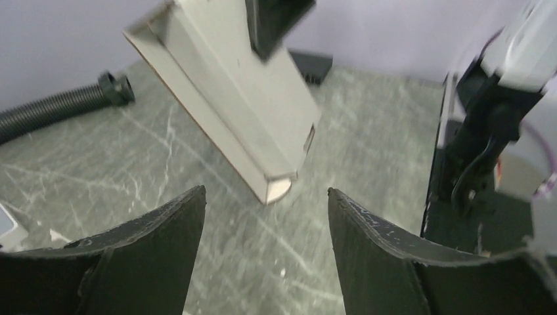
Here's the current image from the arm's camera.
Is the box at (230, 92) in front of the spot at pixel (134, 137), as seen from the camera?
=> yep
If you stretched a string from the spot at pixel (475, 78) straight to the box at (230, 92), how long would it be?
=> about 34.3 centimetres
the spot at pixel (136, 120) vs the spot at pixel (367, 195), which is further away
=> the spot at pixel (136, 120)
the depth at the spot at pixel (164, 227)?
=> about 9.5 centimetres
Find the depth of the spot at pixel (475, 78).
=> about 35.6 centimetres
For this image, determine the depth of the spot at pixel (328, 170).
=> about 43.7 centimetres
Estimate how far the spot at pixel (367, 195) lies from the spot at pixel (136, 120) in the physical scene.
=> about 43.6 centimetres
